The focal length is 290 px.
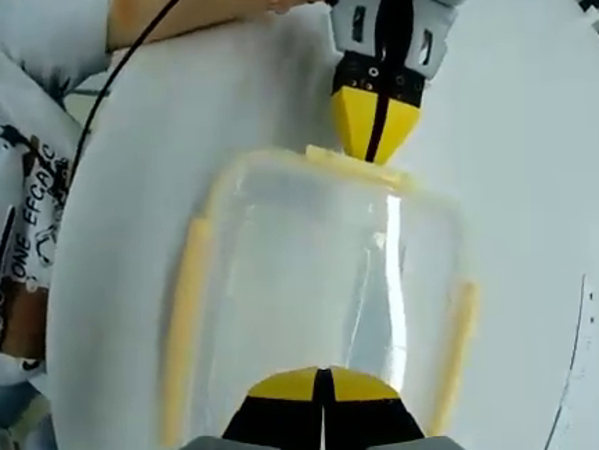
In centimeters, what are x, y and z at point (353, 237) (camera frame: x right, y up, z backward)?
(4.0, -0.9, -21.5)

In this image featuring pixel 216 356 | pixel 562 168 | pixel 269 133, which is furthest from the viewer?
pixel 562 168

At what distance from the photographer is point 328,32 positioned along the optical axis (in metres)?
0.255

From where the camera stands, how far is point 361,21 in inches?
5.09

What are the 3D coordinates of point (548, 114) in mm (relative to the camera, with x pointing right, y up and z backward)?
(351, 169, -282)

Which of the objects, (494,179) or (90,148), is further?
(494,179)

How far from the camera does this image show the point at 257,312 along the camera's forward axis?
19.8 centimetres

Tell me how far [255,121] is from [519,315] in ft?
1.006

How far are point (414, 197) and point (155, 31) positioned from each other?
0.294 metres

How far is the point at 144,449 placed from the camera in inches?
6.45

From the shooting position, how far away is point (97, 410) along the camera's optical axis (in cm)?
16.5

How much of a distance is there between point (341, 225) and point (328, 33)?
20.2cm

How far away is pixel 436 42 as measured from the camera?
0.137 meters

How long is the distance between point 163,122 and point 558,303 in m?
0.447

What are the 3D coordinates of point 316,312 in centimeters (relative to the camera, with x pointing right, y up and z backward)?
(1.1, -6.2, -20.2)

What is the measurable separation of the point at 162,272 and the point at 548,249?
0.380m

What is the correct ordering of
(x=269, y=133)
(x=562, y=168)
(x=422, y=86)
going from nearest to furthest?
(x=422, y=86)
(x=269, y=133)
(x=562, y=168)

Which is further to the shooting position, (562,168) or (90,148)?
(562,168)

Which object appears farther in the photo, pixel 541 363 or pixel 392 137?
pixel 541 363

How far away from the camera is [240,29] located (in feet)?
0.805

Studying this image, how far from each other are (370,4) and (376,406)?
0.188 meters

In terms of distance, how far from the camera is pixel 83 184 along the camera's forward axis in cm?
20.1

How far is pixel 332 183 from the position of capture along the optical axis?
22.1 centimetres
